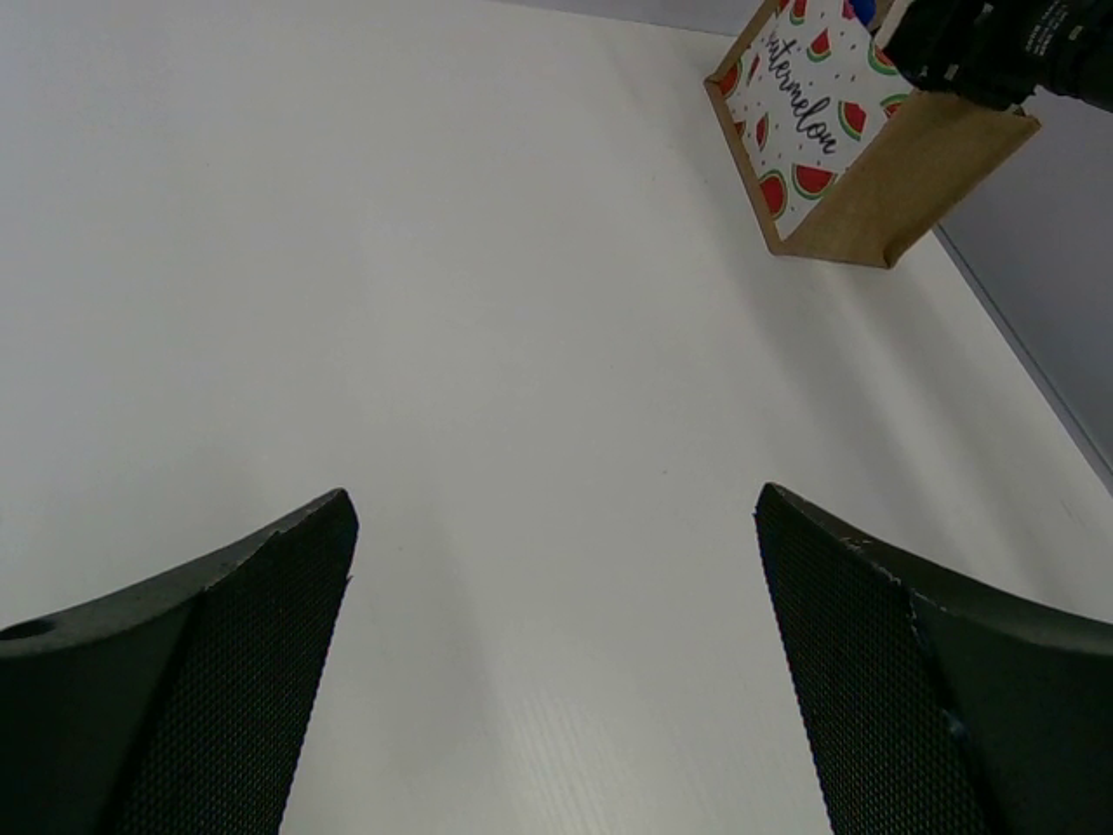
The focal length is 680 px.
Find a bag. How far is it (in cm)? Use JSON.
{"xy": [853, 157], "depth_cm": 49.6}
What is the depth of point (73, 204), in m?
0.360
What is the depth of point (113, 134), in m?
0.388
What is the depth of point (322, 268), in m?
0.397
